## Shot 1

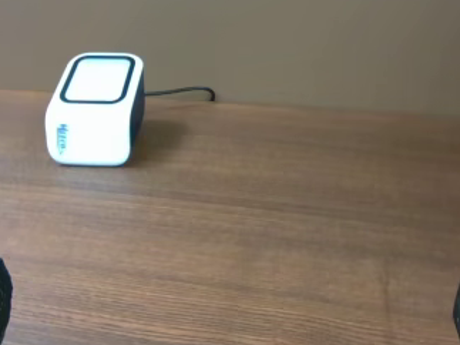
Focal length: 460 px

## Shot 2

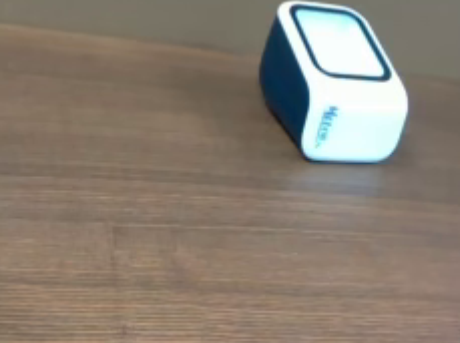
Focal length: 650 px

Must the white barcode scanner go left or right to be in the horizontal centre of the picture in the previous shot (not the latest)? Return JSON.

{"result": "right"}

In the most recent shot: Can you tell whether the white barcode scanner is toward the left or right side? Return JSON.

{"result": "right"}

